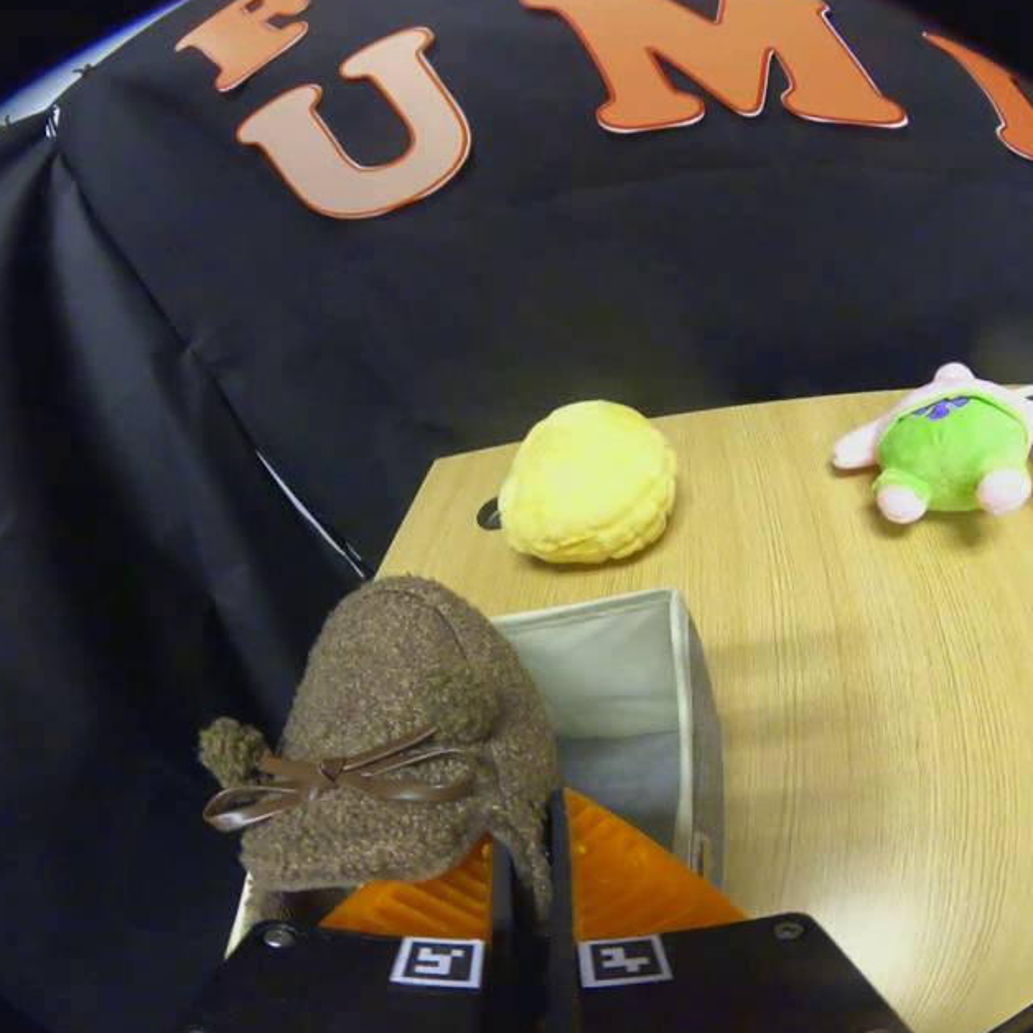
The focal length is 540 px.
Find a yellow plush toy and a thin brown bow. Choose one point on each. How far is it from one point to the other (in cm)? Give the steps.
Yellow plush toy: pixel (588, 486), depth: about 40.6 cm
Thin brown bow: pixel (361, 770), depth: about 12.1 cm
Offset in the image plane: about 15.6 cm
Depth offset = 40.6 - 12.1 = 28.5 cm
Straight-line distance = sqrt(offset in the image plane^2 + depth offset^2) = sqrt(15.6^2 + 28.5^2) = 32.5 cm
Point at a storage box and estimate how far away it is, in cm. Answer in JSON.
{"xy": [610, 651], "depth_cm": 24.5}
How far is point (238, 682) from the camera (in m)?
0.720
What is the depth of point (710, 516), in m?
0.460
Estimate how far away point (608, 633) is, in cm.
23.7
